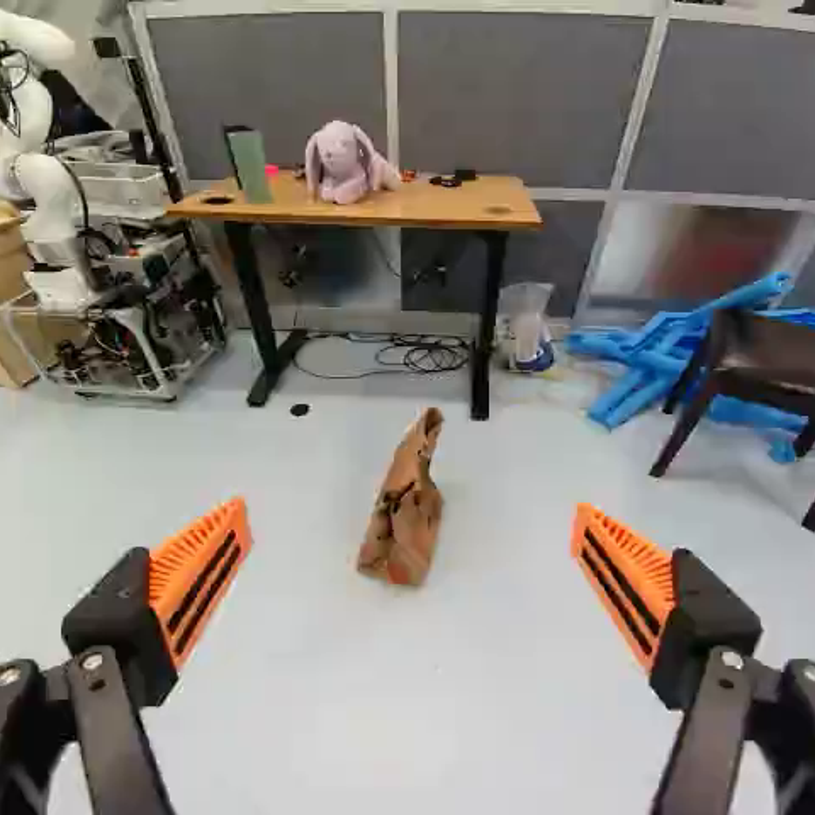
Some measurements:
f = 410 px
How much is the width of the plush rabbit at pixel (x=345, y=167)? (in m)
0.210 metres
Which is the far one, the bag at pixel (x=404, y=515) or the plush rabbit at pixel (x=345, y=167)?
the plush rabbit
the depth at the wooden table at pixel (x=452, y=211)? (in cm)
115.3 centimetres
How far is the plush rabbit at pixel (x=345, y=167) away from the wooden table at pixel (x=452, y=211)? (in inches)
12.9 inches
